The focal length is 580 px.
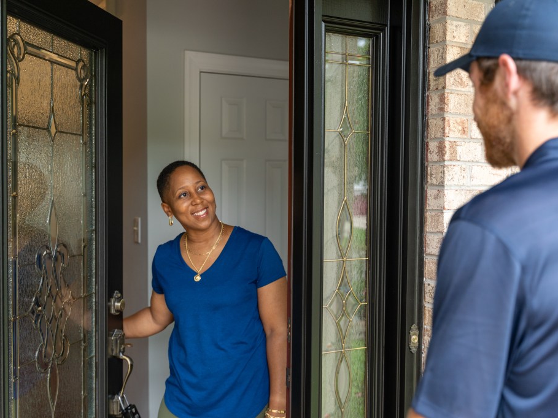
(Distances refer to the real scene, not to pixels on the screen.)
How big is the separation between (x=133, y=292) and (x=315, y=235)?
1834mm

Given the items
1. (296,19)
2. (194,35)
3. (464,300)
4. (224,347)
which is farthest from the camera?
(194,35)

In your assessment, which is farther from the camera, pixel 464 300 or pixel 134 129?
pixel 134 129

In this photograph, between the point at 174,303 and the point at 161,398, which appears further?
the point at 161,398

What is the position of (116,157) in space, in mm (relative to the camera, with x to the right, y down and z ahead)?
(-596, -188, 2109)

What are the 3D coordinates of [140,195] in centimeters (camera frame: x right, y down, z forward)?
(-79, -8, 328)

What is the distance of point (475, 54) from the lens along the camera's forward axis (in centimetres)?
94

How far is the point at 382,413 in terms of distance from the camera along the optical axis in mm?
2088

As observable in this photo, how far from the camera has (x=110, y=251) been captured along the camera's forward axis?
2.09m

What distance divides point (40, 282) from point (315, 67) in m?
1.10

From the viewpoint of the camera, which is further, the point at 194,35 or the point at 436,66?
the point at 194,35

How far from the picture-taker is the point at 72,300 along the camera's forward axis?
1980 millimetres

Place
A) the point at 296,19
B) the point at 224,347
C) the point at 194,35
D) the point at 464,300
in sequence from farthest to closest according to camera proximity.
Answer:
1. the point at 194,35
2. the point at 224,347
3. the point at 296,19
4. the point at 464,300

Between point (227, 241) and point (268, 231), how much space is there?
1227 mm

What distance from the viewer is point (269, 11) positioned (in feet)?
11.4

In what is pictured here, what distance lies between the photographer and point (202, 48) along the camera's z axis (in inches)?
129

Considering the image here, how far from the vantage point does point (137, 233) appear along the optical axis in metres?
3.29

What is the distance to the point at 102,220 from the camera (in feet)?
6.73

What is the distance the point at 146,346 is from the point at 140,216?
29.3 inches

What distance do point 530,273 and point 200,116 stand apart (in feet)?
8.85

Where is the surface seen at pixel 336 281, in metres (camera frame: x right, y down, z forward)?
(0.20, 0.25, 2.01)

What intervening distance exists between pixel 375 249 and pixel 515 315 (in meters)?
1.22

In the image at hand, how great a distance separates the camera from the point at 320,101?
1.86 m
